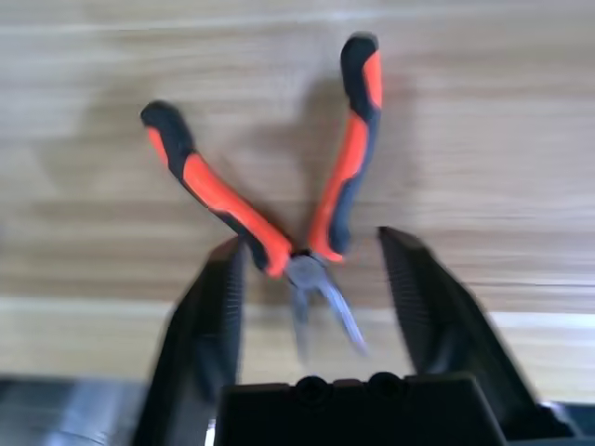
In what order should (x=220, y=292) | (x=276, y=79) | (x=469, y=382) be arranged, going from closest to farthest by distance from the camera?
(x=469, y=382), (x=220, y=292), (x=276, y=79)

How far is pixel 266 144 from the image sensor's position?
0.176 m

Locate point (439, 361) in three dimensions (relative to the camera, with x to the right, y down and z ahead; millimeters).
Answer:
(35, 34, 88)

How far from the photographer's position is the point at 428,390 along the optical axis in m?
0.064

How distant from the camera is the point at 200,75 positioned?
0.169m

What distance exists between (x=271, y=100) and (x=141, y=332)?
0.496 feet

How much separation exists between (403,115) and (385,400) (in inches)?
5.27

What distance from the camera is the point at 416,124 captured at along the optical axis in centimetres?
16.5

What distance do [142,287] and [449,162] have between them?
17.4 cm

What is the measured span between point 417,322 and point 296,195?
0.099m

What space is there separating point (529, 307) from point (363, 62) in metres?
0.148

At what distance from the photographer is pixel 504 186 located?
16.9 cm

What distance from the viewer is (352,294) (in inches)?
7.60

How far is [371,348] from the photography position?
20.1 centimetres

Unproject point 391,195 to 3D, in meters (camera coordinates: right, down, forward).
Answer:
(0.048, -0.013, 0.176)

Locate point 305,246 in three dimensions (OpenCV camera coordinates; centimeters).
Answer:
(0.6, 1.2, 18.7)

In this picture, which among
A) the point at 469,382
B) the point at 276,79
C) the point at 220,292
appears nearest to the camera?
the point at 469,382

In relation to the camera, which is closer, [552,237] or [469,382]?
[469,382]

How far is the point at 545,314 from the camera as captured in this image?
0.186m

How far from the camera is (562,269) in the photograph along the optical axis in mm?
179

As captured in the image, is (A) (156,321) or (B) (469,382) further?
(A) (156,321)

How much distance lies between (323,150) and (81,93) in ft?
0.402
